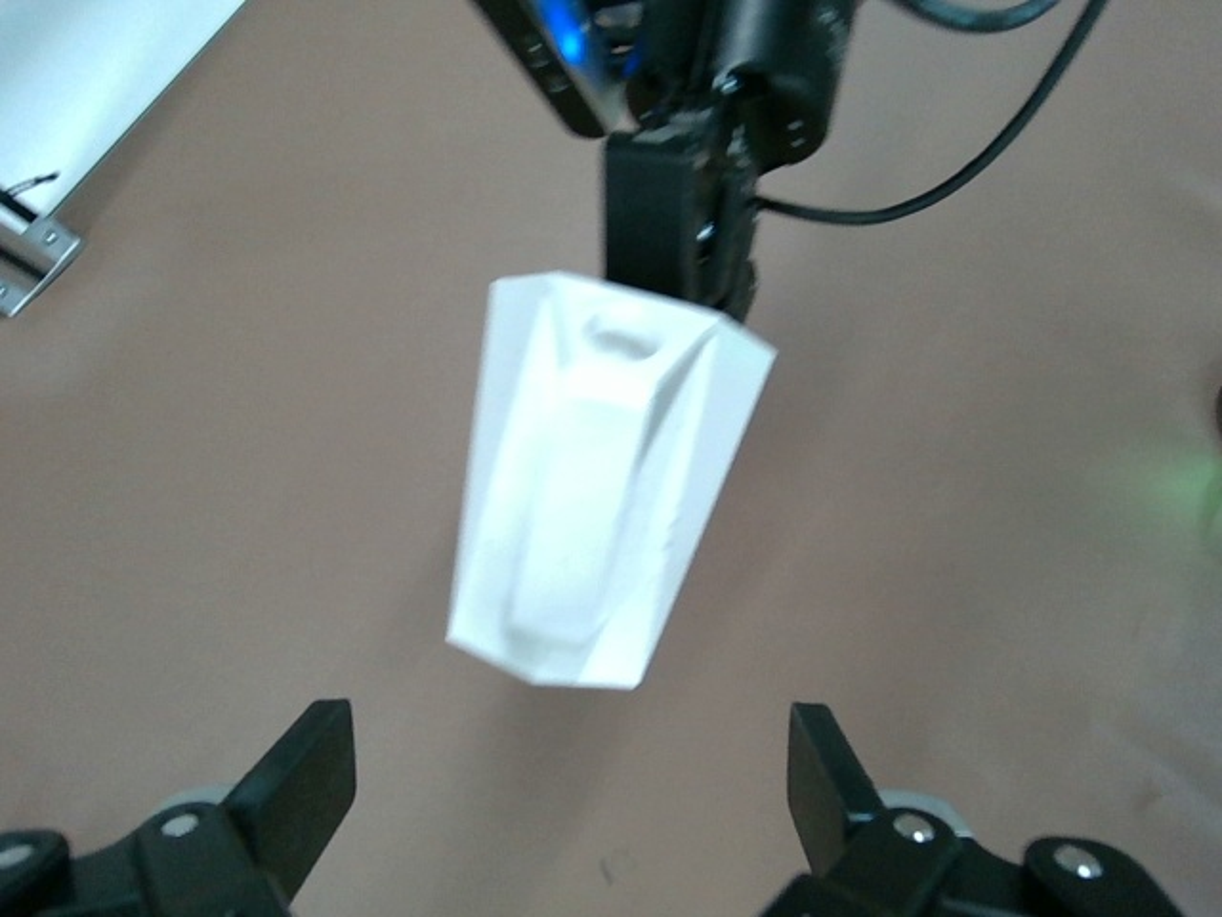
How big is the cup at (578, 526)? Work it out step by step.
Physical size ≈ 12.6 cm
Edge pixels: (538, 684), (640, 292)
Apparent size = √((640 − 538)² + (684 − 292)²) = 405 px
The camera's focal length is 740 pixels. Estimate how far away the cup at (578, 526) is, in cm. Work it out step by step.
Depth = focal length × physical size / apparent size = 740 × 12.6 / 405 = 23.0 cm
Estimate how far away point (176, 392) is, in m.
0.599
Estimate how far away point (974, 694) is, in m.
0.618
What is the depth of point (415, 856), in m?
0.563
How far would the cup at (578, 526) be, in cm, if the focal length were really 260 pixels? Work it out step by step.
Depth = focal length × physical size / apparent size = 260 × 12.6 / 405 = 8.1 cm
